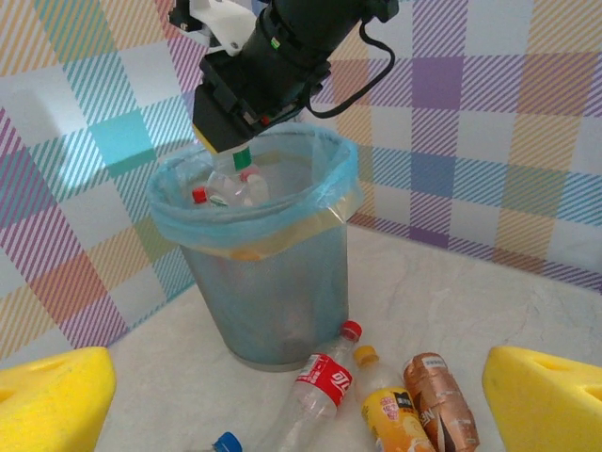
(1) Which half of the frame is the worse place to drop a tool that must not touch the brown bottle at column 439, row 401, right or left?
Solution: right
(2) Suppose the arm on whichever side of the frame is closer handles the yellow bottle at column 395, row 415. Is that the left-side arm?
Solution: no
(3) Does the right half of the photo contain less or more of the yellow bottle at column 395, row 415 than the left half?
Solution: more
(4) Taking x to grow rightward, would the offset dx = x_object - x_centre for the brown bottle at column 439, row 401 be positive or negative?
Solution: positive
